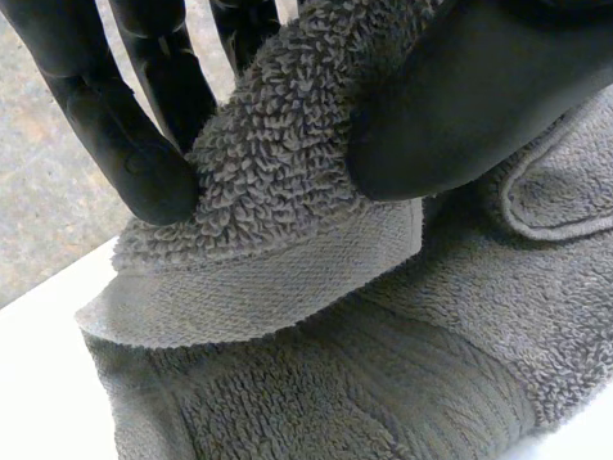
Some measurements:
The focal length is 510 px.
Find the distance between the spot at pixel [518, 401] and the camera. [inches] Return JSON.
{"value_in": 5.2}

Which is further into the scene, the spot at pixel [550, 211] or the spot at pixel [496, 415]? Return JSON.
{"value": "spot at pixel [550, 211]"}

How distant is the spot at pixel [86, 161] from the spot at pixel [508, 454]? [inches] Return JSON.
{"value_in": 21.0}

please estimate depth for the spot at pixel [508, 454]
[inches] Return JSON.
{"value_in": 5.4}

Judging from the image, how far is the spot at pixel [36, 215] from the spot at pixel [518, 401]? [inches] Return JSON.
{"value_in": 21.7}

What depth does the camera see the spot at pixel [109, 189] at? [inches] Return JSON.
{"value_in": 22.6}

